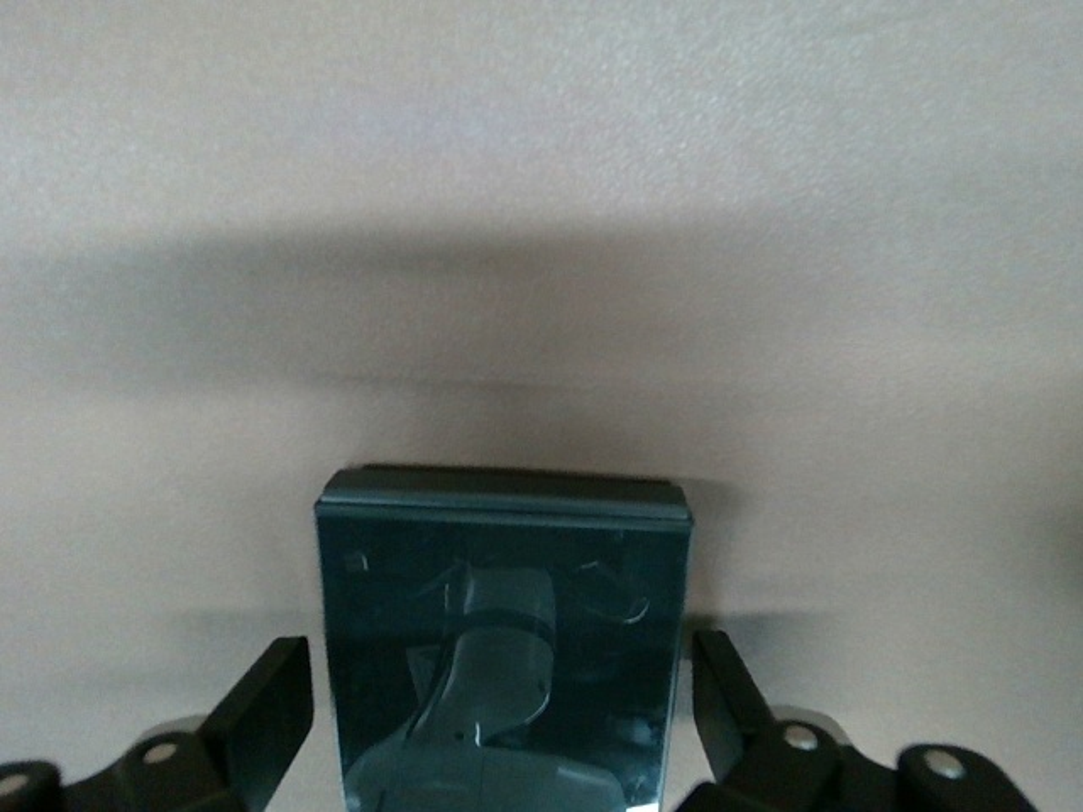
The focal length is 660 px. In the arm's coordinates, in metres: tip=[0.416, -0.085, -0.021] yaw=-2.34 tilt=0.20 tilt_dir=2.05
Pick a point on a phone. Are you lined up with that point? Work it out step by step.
Phone: at (503, 653)
Spot straight below the gripper: (502, 646)
Error right in the image: about 0.005 m
Error up in the image: about 0.021 m
Image right, in the arm's axes = (cos(yaw), sin(yaw)) = (cos(-2.34), sin(-2.34)) = (-0.696, -0.718)
Image up, in the arm's axes = (-sin(yaw), cos(yaw)) = (0.718, -0.696)
Move = error right * image right + error up * image up = 0.005 * (-0.696, -0.718) + 0.021 * (0.718, -0.696) = (0.012, -0.018) m
Target = tip + move = (0.416, -0.085) + (0.012, -0.018) = (0.428, -0.103) m
Length of the move = sqrt(0.012^2 + (-0.018)^2) = 0.022 m
Lined up (within 0.02 m)? 0.022 >= 0.02, so no
